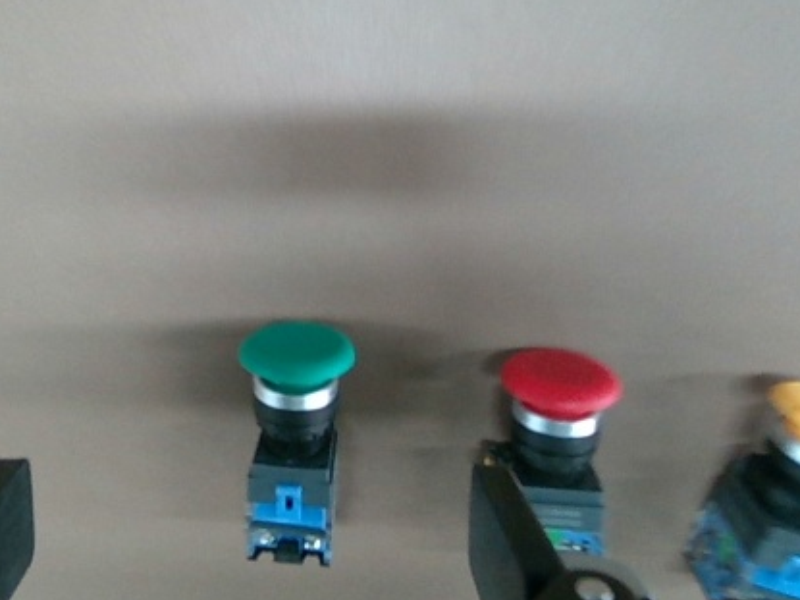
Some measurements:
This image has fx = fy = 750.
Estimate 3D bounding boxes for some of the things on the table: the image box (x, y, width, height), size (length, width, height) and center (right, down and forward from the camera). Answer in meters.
green push button: [239, 322, 118, 72], [0.037, 0.013, 0.038], [-0.035, 0.018, 0.259] m
red push button: [501, 347, 122, 74], [0.038, 0.015, 0.029], [0.053, 0.027, 0.270] m

